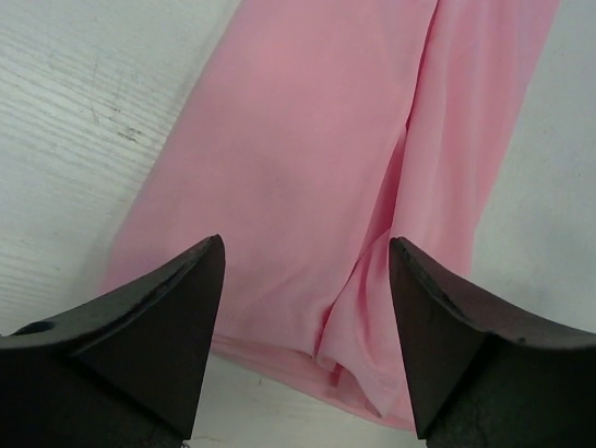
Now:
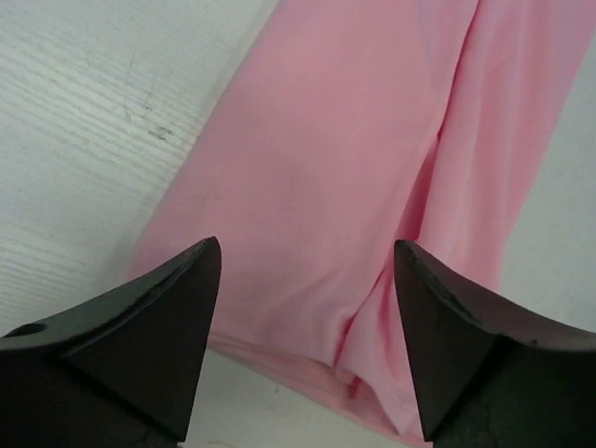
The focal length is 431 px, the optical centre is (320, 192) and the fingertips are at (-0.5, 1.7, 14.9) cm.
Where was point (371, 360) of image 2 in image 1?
[350, 347]
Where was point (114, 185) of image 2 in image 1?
[85, 188]
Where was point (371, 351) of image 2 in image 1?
[350, 338]
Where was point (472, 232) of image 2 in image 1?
[442, 219]
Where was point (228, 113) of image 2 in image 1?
[198, 111]
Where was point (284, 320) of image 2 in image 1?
[264, 313]
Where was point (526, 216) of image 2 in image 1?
[494, 201]
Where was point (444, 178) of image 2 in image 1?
[414, 167]
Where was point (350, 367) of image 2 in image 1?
[330, 354]
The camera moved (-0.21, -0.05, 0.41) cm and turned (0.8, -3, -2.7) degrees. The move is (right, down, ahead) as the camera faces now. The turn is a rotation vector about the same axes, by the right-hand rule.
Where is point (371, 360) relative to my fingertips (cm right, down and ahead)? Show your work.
Match in image 1: (350, 347)
Lens distortion: small
With the camera's turn undone = (350, 347) rotated by (-0.8, 3, 2.7) degrees = (365, 356)
Parallax in x = 365 - 371 = -6 px, too small to triangulate
Depth by eye: about 22.8 cm
Right of the camera = (x - centre x) * depth / focal length = (371 - 320) * 22.8 / 431 = 2.7 cm
Down from the camera = (y - centre y) * depth / focal length = (360 - 192) * 22.8 / 431 = 8.9 cm
Offset = (right, down, depth) - fingertips = (2.7, 8.9, 22.8) - (-0.5, 1.7, 14.9) = (3.2, 7.2, 7.9) cm
Would closing now pinch that exact spot? no
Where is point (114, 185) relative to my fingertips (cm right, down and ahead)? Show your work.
Match in image 1: (85, 188)
Lens distortion: small
With the camera's turn undone = (85, 188) rotated by (-0.8, 3, 2.7) degrees = (114, 184)
Parallax in y = 184 - 185 = -1 px, too small to triangulate
Depth by eye: about 18.6 cm
Right of the camera = (x - centre x) * depth / focal length = (114 - 320) * 18.6 / 431 = -8.9 cm
Down from the camera = (y - centre y) * depth / focal length = (185 - 192) * 18.6 / 431 = -0.3 cm
Offset = (right, down, depth) - fingertips = (-8.9, -0.3, 18.6) - (-0.5, 1.7, 14.9) = (-8.4, -2.0, 3.7) cm
Would closing now pinch that exact spot? no
